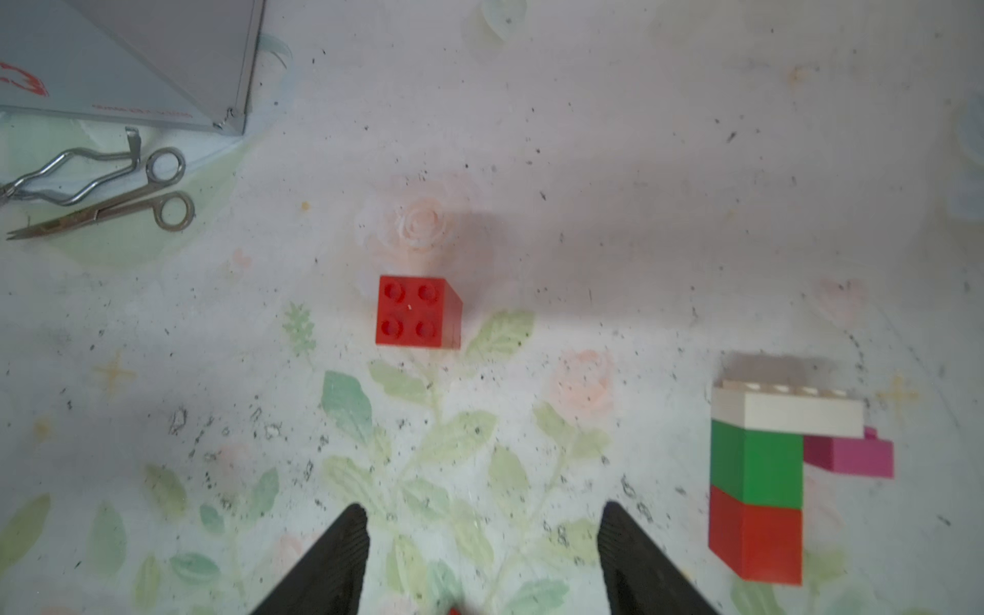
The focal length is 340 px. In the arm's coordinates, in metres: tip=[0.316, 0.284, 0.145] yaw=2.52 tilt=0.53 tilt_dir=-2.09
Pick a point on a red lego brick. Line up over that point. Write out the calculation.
Red lego brick: pixel (418, 314)
Spot straight below the gripper: (496, 416)
Offset right in the picture ≈ -0.036 m
Offset up in the picture ≈ 0.058 m
Picture right, in the arm's axes = (cos(yaw), sin(yaw)) = (cos(2.52), sin(2.52)) = (-0.813, 0.582)
Picture up, in the arm's axes = (-sin(yaw), cos(yaw)) = (-0.582, -0.813)
Move = offset right · picture right + offset up · picture up = -0.036 · (-0.813, 0.582) + 0.058 · (-0.582, -0.813) = (-0.004, -0.068) m
Target = tip + move = (0.316, 0.284) + (-0.004, -0.068) = (0.312, 0.216) m
Distance to move = √((-0.004)² + (-0.068)²) = 0.068 m
Lined up already (within 0.02 m)? 0.068 ≥ 0.02, so no
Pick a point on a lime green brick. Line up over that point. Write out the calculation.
Lime green brick: pixel (756, 459)
Spot straight below the gripper: (496, 416)
Offset right in the picture ≈ 0.148 m
Offset up in the picture ≈ -0.014 m
Picture right, in the arm's axes = (cos(yaw), sin(yaw)) = (cos(2.52), sin(2.52)) = (-0.813, 0.582)
Picture up, in the arm's axes = (-sin(yaw), cos(yaw)) = (-0.582, -0.813)
Move = offset right · picture right + offset up · picture up = 0.148 · (-0.813, 0.582) + (-0.014) · (-0.582, -0.813) = (-0.112, 0.098) m
Target = tip + move = (0.316, 0.284) + (-0.112, 0.098) = (0.204, 0.382) m
Distance to move = √((-0.112)² + 0.098²) = 0.149 m
Lined up already (within 0.02 m)? 0.149 ≥ 0.02, so no
